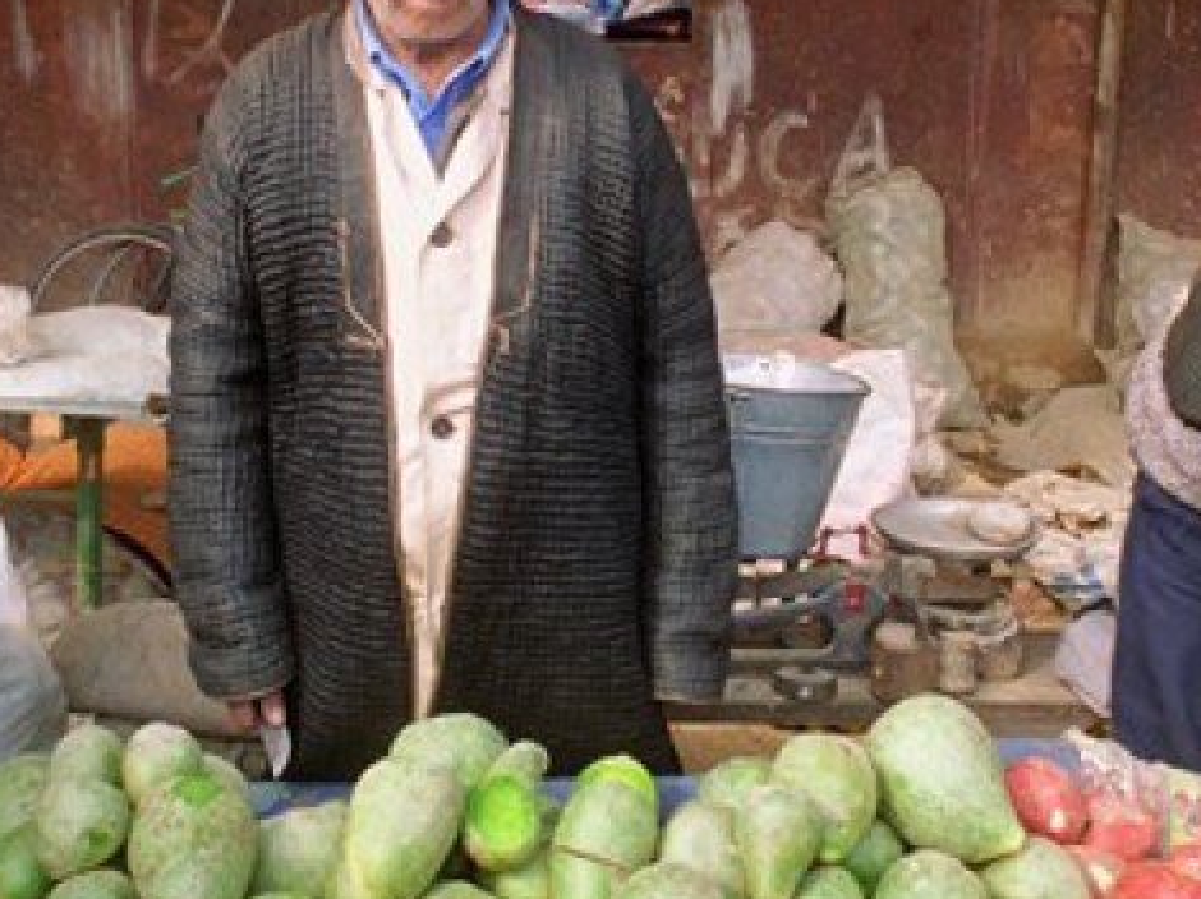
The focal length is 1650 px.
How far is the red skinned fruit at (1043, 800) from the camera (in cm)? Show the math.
Opposite edges: (1047, 758), (1048, 840)
Physical size ~ 9.1 cm
Size in pixels = sqrt((1048 - 1047)**2 + (840 - 758)**2) = 82 px
Distance = focal length * physical size / size in pixels = 1650 * 9.1 / 82 = 183.1 cm
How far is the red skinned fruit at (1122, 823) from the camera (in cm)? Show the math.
Opposite edges: (1087, 825), (1161, 841)
Physical size ~ 8.3 cm
Size in pixels = sqrt((1161 - 1087)**2 + (841 - 825)**2) = 76 px
Distance = focal length * physical size / size in pixels = 1650 * 8.3 / 76 = 180.2 cm
